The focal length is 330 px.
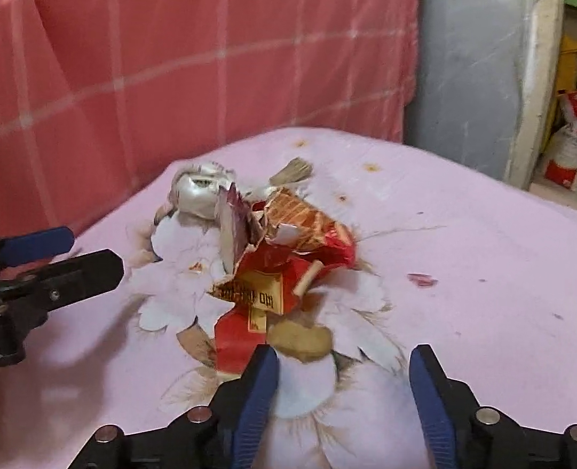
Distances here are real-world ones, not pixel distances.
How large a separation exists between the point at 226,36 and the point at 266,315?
10.50 inches

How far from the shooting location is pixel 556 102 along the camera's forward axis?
38.15 inches

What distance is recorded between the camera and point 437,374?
0.085 m

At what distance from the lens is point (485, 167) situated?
1.887 ft

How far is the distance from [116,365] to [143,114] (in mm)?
218

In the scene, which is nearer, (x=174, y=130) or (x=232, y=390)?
(x=232, y=390)

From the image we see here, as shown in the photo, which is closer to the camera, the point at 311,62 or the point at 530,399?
the point at 530,399

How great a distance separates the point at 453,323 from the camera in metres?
0.129

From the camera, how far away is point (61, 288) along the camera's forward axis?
0.107 metres

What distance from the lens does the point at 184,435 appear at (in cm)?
6.8

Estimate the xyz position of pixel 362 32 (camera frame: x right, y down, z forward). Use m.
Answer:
(0.089, -0.284, 0.386)

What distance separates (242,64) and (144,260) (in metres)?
0.220

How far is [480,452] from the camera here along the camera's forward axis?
0.055 meters

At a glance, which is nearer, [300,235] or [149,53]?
[300,235]

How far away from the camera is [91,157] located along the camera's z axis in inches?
9.28

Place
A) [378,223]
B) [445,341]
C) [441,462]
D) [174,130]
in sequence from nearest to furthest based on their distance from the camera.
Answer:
1. [441,462]
2. [445,341]
3. [378,223]
4. [174,130]

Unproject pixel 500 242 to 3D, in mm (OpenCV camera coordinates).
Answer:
(126, 3, 167)

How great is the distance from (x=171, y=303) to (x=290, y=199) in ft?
0.267

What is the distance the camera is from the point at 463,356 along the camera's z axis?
11.3 centimetres

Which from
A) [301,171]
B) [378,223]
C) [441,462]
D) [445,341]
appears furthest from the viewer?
[301,171]

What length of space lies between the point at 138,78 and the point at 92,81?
0.139 ft

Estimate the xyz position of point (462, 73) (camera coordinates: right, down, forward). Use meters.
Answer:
(0.315, -0.319, 0.509)

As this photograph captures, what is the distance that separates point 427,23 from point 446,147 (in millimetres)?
270
